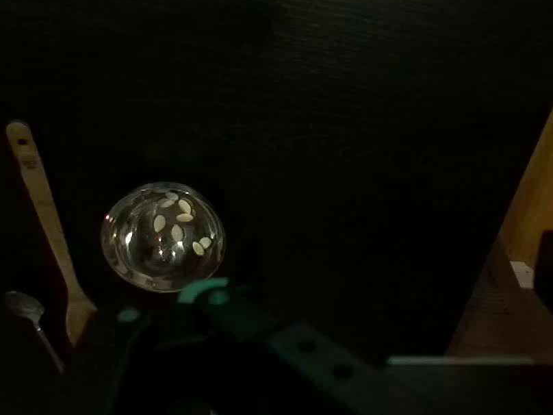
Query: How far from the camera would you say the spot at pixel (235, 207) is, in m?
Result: I'd estimate 0.564 meters.
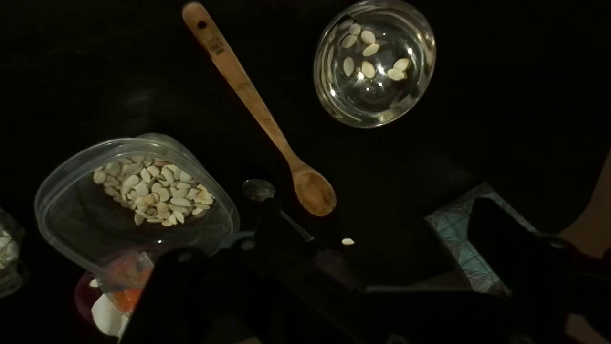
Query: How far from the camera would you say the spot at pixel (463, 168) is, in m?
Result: I'd estimate 0.509 meters.
